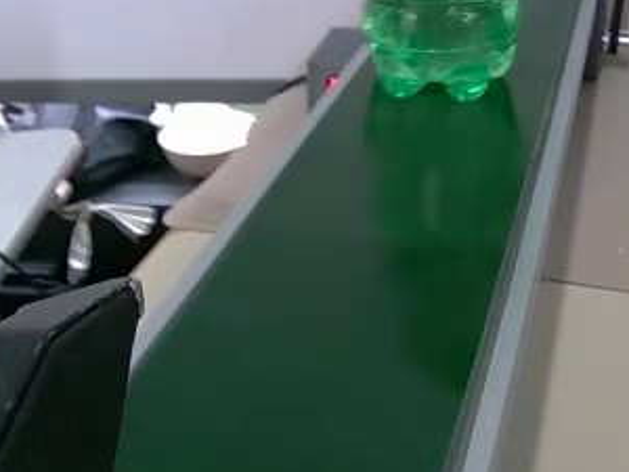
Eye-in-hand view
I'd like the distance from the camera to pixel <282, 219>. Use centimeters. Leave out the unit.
26.5
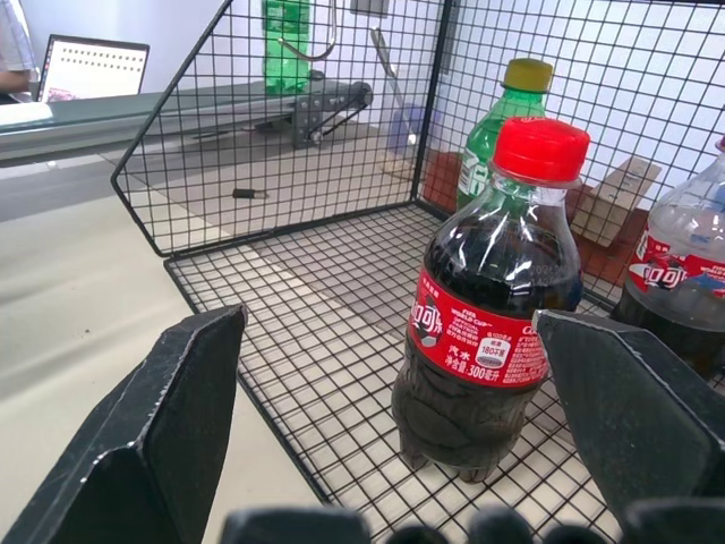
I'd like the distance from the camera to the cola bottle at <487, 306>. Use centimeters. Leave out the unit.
15.8
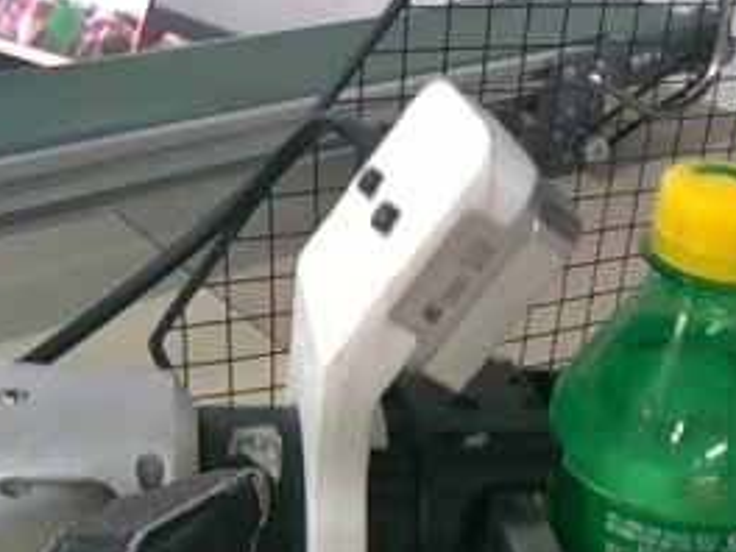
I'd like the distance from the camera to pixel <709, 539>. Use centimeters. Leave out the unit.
21.0
